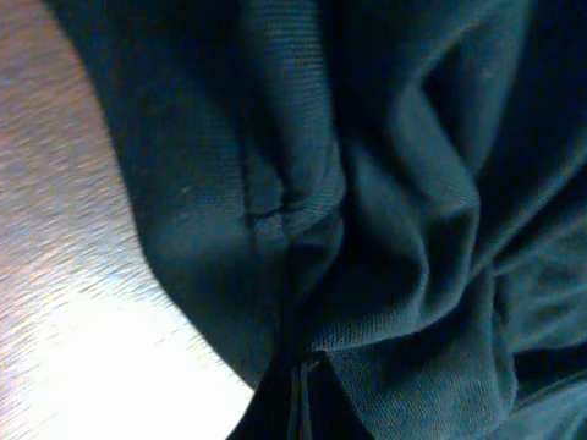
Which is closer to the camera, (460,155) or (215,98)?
(215,98)

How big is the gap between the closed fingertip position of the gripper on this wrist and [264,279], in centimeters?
3.9

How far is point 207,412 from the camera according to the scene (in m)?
0.173

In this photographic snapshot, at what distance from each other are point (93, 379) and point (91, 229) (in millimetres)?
64

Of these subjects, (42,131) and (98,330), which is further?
(98,330)

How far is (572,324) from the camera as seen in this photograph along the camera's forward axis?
0.686 ft

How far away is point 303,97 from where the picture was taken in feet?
0.347

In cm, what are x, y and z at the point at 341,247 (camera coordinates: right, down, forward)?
(1.6, 0.9, 13.1)

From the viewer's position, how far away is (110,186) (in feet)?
0.384

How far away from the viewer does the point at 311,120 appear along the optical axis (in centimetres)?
10.9

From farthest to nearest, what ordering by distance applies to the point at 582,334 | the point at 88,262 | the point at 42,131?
the point at 582,334
the point at 88,262
the point at 42,131

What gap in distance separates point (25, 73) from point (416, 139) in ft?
0.349

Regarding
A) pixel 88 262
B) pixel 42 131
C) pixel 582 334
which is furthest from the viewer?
pixel 582 334

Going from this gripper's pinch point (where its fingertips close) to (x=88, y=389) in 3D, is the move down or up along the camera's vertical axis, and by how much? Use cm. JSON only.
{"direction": "down", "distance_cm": 3.0}

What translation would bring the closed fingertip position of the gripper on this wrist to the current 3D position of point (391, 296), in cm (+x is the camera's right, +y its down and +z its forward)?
(3.0, -0.9, 3.2)

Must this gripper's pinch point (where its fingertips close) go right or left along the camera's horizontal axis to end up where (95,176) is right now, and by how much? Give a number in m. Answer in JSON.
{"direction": "left", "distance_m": 0.058}

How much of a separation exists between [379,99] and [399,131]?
1.1cm

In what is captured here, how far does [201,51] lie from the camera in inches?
4.03

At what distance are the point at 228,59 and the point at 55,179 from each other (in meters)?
0.059

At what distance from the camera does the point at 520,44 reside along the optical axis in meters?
0.125

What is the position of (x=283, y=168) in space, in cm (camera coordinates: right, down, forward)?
(-0.3, -1.5, 11.5)

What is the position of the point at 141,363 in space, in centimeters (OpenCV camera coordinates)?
(-5.7, 5.4, 15.1)

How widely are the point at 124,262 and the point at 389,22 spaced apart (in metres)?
0.107

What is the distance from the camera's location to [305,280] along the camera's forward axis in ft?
0.428

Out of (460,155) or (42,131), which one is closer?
(42,131)

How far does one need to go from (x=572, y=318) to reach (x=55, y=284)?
24.0 centimetres

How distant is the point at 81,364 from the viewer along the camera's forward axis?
0.144m
